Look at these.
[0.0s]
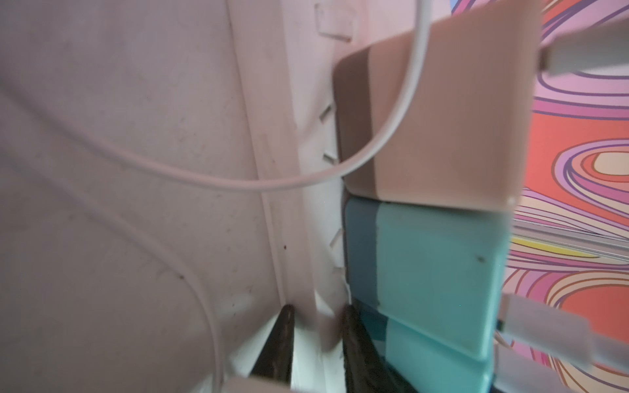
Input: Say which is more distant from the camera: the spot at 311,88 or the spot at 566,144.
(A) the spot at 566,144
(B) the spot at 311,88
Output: A
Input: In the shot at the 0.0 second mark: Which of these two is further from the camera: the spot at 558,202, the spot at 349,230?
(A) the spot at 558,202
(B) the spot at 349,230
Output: A
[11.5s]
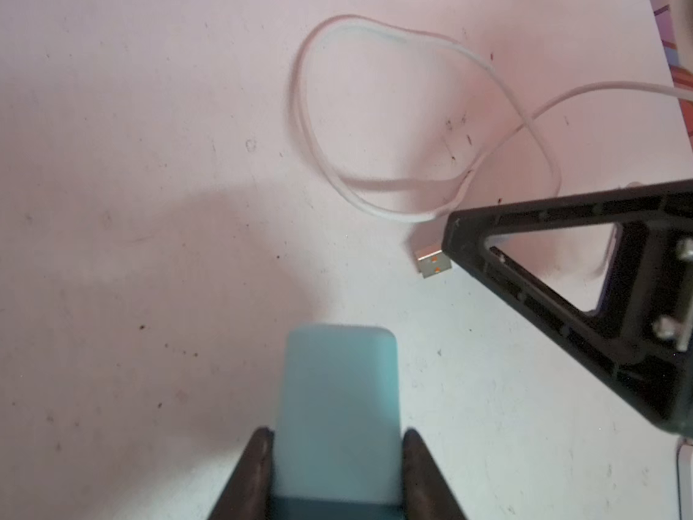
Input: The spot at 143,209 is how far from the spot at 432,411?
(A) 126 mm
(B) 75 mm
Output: A
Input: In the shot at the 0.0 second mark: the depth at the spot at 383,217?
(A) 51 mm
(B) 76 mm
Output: B
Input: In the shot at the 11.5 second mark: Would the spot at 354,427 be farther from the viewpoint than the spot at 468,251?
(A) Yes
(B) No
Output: B
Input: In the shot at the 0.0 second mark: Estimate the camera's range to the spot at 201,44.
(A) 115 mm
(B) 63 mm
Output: B
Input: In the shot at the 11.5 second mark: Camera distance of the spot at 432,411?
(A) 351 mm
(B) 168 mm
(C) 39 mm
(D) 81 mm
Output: B
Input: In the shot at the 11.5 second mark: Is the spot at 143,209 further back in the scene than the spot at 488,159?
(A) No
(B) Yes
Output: A
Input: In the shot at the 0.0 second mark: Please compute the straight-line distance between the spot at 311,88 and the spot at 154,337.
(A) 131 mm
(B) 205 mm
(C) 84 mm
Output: C
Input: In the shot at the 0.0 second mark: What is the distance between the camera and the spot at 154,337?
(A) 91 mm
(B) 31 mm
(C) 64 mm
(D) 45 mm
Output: C
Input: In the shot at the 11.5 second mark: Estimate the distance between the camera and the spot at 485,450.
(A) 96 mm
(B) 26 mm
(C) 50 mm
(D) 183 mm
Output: D
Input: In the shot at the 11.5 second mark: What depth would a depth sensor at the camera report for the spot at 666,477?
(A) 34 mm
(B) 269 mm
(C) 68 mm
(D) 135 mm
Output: B
